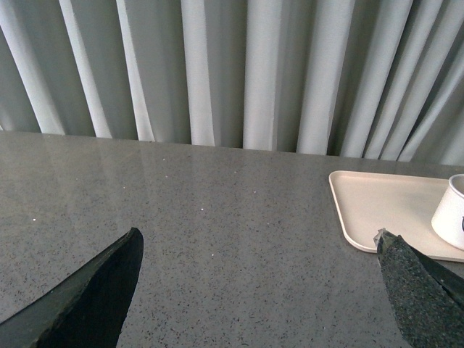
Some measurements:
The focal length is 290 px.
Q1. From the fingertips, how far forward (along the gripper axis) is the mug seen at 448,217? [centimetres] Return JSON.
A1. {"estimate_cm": 24.6}

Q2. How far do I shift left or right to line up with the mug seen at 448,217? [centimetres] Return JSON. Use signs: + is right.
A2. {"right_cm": 29.9}

